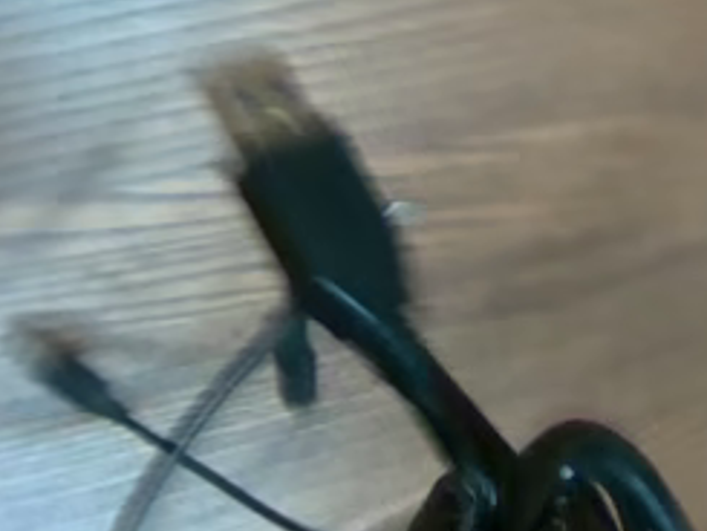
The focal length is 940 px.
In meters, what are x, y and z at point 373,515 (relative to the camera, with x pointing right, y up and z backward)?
(0.011, -0.114, -0.445)

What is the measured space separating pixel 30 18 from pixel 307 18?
0.100 m

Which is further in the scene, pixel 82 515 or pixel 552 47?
pixel 552 47

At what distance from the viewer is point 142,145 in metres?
0.368

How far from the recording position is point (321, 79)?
388 mm

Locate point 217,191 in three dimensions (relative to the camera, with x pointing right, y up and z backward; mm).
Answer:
(-51, 29, -382)

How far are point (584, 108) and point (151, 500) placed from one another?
0.256 meters

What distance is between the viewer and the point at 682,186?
0.473 meters

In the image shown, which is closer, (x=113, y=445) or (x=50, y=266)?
(x=50, y=266)

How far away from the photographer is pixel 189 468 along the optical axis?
0.406 metres

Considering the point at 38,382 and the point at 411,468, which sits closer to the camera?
the point at 38,382

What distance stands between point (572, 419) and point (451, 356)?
3.33 inches

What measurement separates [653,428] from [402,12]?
0.268m

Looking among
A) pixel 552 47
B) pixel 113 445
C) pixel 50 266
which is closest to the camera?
pixel 50 266

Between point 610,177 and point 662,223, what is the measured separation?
44mm

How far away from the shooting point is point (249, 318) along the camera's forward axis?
1.312 feet

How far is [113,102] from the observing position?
36.0 cm

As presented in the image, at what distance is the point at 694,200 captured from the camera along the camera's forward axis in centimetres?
47.9

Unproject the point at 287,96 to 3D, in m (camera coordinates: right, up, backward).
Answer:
(-0.025, 0.068, -0.383)

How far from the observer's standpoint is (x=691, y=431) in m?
0.516

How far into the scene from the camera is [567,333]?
0.466m

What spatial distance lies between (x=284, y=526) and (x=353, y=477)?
0.117 feet

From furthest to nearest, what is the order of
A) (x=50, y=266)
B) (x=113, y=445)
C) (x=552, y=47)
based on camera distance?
(x=552, y=47) → (x=113, y=445) → (x=50, y=266)
